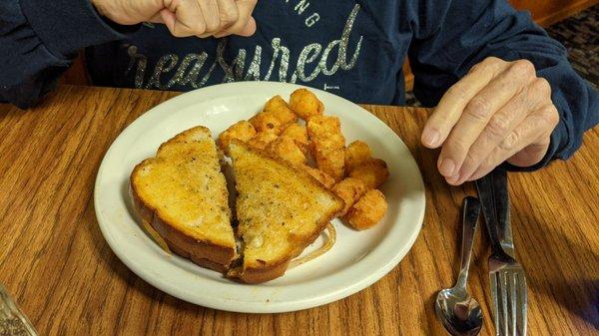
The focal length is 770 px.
the toasted bread slice at pixel 187,198 grasp width ... 0.067 metres
depth to the white plate ... 0.551 metres
true length of the white plate ... 0.242 metres
